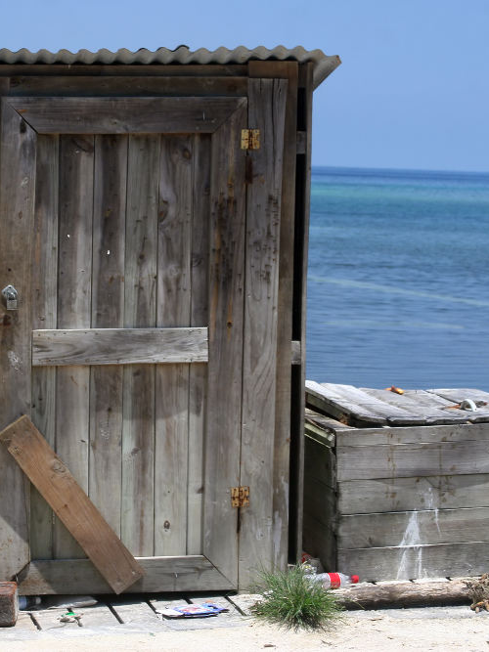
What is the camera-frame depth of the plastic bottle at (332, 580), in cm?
571.9
